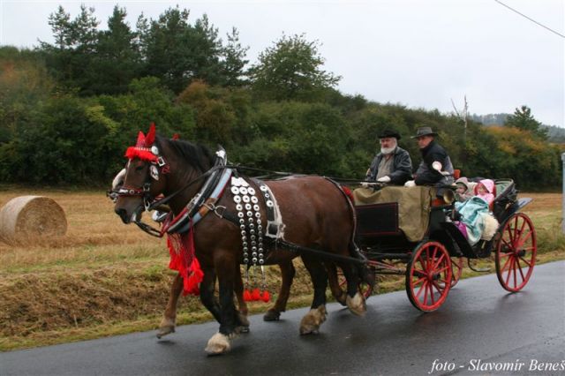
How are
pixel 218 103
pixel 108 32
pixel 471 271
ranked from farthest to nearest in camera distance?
1. pixel 108 32
2. pixel 218 103
3. pixel 471 271

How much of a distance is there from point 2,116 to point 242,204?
26969 millimetres

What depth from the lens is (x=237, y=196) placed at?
6.28 meters

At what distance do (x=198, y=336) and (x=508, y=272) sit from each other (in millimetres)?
5249

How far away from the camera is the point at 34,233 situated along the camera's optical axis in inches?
516

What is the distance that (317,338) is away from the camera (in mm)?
6605

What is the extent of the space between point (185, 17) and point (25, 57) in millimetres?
11840

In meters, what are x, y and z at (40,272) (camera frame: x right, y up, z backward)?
(-2.96, -1.03, -7.90)

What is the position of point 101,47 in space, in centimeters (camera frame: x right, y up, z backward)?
(-1153, 899, -4128)

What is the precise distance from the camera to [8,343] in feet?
20.3

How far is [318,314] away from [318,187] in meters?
1.40

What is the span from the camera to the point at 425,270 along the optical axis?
7.88 metres

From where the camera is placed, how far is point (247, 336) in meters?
6.72

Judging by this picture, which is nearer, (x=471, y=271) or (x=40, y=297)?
(x=40, y=297)

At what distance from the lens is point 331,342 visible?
6406mm

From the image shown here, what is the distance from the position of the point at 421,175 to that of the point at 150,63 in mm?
37761

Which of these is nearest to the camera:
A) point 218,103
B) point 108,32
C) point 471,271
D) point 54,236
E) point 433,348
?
point 433,348

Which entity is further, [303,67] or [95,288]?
[303,67]

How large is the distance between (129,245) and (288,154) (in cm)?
2413

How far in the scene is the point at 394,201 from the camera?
25.8 ft

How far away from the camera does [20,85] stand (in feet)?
111

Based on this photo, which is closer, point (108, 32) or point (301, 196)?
point (301, 196)

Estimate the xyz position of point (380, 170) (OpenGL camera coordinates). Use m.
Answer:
(1.30, 0.23, -8.59)
